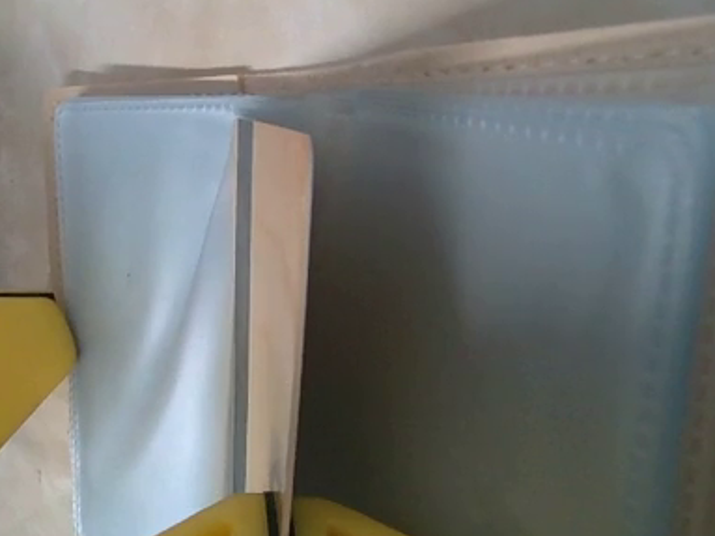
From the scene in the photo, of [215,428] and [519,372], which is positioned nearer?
[519,372]

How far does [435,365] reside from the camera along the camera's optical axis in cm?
10.2

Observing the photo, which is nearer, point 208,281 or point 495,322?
point 495,322

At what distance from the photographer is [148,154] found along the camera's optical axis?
0.135 metres

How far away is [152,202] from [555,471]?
0.085 meters

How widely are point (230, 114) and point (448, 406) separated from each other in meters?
0.059

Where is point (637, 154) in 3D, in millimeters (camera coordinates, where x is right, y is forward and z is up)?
(30, 83, 12)

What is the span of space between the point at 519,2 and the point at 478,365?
0.151ft

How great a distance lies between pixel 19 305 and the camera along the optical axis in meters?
0.137

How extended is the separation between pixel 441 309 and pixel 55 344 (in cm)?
8.6

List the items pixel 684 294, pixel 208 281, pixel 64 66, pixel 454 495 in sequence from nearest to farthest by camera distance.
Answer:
pixel 684 294 → pixel 454 495 → pixel 208 281 → pixel 64 66

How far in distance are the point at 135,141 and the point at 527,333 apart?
0.275 feet

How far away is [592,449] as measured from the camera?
0.090 meters

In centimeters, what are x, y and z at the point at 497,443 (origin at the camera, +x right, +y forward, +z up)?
(1.8, 9.7, -2.3)

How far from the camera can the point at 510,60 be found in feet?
0.310

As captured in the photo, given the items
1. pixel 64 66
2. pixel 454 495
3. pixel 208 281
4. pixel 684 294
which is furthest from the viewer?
pixel 64 66

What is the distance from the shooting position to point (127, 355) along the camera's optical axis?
146mm

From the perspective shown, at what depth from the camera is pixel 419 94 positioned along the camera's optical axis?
3.97 inches

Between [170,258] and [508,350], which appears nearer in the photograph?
[508,350]

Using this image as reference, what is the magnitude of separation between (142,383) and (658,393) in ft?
0.319

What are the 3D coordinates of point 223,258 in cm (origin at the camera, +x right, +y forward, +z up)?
(-2.3, 12.6, 0.2)

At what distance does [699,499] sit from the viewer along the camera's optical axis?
8.4cm

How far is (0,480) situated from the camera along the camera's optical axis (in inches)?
8.08
